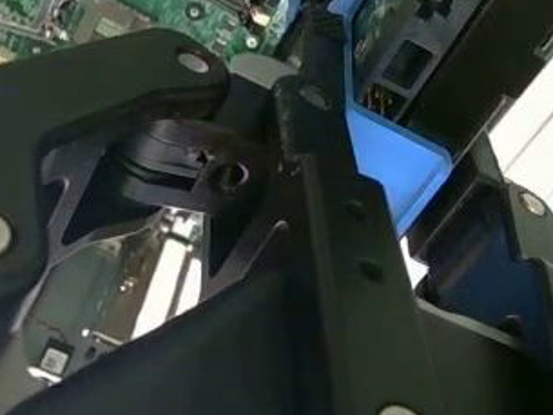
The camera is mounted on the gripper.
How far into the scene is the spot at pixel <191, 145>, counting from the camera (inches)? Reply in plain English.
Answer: The z-distance from the camera to the spot at pixel <191, 145> is 4.2 in.
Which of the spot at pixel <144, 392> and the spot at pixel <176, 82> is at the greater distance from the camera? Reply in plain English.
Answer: From the camera's viewpoint, the farther of the spot at pixel <144, 392> and the spot at pixel <176, 82> is the spot at pixel <176, 82>.
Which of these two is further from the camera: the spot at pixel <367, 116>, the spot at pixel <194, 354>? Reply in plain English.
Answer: Given the spot at pixel <367, 116> and the spot at pixel <194, 354>, the farther one from the lens is the spot at pixel <367, 116>.
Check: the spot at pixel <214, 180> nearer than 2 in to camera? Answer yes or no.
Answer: No.
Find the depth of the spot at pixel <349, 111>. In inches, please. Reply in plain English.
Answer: The distance between the lens and the spot at pixel <349, 111> is 4.5 in.
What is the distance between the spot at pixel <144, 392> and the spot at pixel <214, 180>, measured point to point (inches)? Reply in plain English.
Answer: As the crow flies, the spot at pixel <144, 392> to the spot at pixel <214, 180> is 1.9 in.
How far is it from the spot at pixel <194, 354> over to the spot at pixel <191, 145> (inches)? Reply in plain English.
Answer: Between the spot at pixel <194, 354> and the spot at pixel <191, 145>, the distance is 1.6 in.
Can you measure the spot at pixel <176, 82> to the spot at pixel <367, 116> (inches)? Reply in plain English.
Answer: Straight-line distance, the spot at pixel <176, 82> to the spot at pixel <367, 116>: 1.3 in.
